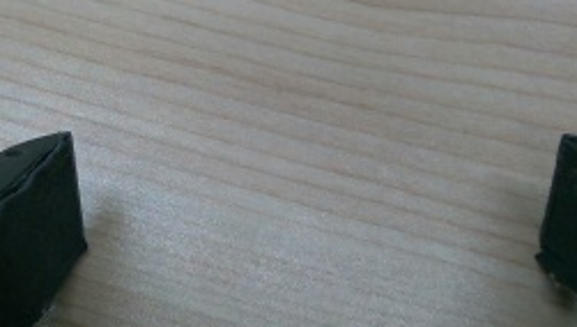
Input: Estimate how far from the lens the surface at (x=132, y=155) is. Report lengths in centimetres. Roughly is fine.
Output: The depth is 10 cm.
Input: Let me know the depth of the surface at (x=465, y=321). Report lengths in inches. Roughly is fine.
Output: Roughly 4 in from the viewpoint.
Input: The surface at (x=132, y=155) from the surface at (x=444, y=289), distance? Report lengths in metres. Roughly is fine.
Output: About 0.07 m.
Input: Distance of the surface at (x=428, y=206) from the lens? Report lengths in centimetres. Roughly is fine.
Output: 10 cm.
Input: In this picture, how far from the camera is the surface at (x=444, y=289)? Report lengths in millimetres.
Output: Maybe 95 mm.
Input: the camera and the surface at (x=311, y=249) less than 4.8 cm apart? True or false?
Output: false
